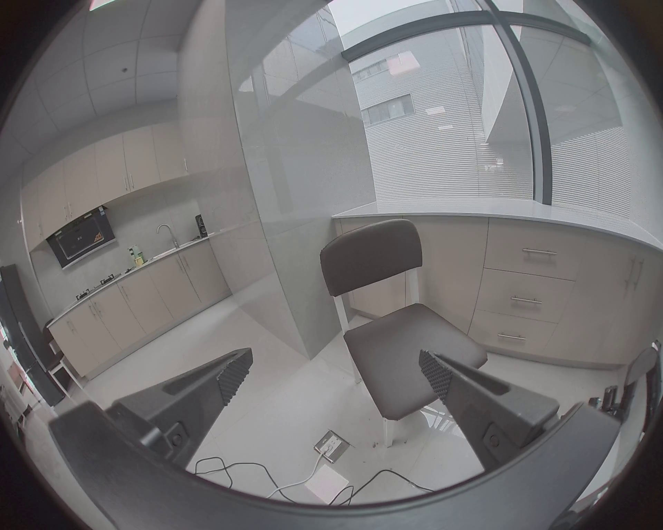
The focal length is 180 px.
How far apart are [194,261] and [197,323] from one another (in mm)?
706

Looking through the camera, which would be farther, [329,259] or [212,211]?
[212,211]

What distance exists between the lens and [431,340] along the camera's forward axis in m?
0.519

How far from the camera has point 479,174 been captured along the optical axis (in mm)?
832

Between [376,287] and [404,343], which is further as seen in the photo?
[376,287]

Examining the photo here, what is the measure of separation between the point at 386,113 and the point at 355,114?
22.9 cm

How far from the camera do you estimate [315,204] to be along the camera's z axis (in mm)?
929

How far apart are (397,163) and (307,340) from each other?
54.07 inches

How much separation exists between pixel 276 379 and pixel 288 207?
0.995 metres

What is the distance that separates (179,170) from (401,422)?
3.020 metres

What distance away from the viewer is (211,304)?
1952 millimetres

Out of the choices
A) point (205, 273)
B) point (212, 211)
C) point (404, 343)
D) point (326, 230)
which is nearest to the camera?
point (404, 343)

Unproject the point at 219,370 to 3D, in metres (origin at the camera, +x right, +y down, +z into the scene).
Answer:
(-0.049, 0.046, 0.062)

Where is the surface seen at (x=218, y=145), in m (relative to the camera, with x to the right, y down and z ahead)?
(-0.583, -0.615, 0.715)

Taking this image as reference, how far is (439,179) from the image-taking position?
1.024 m

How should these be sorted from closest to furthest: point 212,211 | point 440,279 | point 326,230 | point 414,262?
point 414,262 → point 440,279 → point 326,230 → point 212,211

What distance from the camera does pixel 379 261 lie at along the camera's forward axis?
612mm

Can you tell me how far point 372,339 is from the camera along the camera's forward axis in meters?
0.592

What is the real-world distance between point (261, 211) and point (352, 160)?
2.557 ft

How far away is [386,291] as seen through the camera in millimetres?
1043

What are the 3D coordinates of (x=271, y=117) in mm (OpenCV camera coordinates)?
(-277, -678, 654)

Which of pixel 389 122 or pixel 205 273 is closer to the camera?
pixel 389 122

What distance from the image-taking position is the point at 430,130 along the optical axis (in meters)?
0.906
